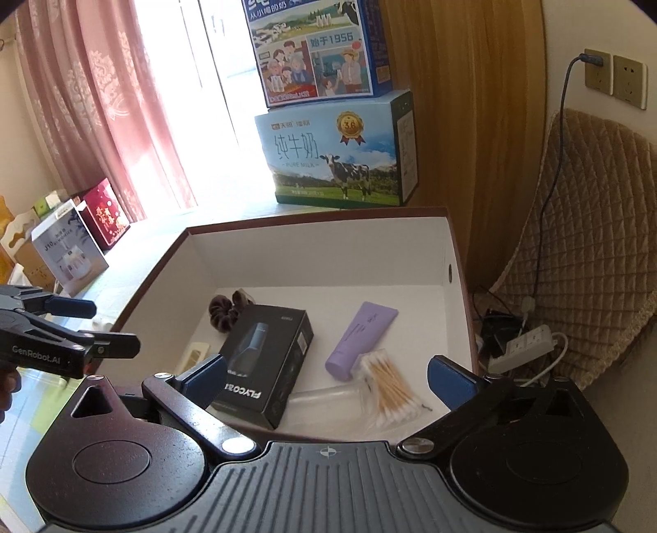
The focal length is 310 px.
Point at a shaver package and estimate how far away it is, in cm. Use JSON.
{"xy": [267, 361], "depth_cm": 29.2}
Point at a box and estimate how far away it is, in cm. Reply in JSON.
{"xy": [320, 215], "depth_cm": 34.1}
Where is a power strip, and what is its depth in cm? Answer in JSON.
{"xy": [529, 342], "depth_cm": 51.3}
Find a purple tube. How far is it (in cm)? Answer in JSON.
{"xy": [361, 338], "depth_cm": 32.0}
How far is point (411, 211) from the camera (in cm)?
31.3
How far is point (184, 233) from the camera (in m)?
0.384
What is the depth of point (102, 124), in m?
1.170
